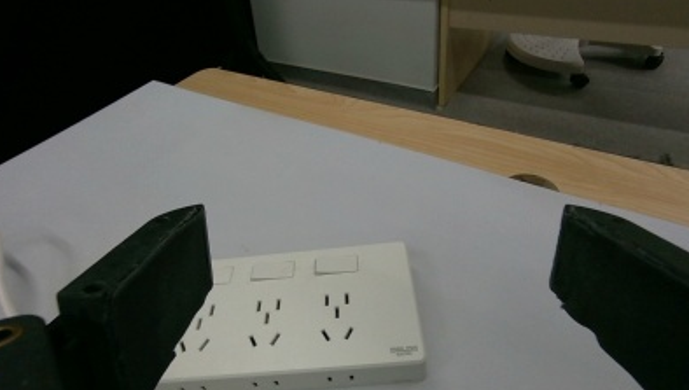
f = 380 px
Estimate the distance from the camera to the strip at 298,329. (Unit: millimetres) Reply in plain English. The strip at 298,329 is at a depth of 227 millimetres.
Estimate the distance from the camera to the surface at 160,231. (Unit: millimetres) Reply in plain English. The surface at 160,231 is at a depth of 78 millimetres.
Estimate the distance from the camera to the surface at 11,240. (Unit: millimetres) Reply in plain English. The surface at 11,240 is at a depth of 358 millimetres.
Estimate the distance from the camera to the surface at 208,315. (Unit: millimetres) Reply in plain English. The surface at 208,315 is at a depth of 241 millimetres.
